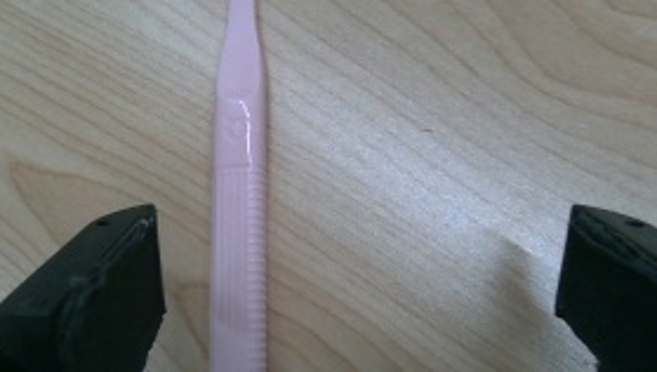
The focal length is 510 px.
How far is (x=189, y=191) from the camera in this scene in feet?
0.42

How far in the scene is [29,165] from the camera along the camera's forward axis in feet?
0.43

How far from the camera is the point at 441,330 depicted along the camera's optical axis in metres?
0.12

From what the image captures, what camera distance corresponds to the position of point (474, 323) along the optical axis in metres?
0.12

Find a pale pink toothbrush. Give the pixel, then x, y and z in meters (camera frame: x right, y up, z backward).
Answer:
(239,227), at (-0.021, -0.010, -0.117)

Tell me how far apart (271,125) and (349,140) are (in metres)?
0.02

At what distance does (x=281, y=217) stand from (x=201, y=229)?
0.02m

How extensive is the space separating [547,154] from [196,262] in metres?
0.09

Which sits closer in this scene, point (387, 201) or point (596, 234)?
point (596, 234)

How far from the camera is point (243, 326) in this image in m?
0.11

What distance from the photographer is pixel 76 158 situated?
0.432 feet

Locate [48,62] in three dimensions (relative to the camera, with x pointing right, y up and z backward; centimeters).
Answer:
(-7.7, 3.4, -13.9)

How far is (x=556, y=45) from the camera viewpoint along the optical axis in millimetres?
129

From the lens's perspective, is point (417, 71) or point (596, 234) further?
point (417, 71)

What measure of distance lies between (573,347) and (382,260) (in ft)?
0.15

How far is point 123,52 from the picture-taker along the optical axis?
0.14m

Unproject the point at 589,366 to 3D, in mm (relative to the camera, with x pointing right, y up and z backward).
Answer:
(57, -39, -111)
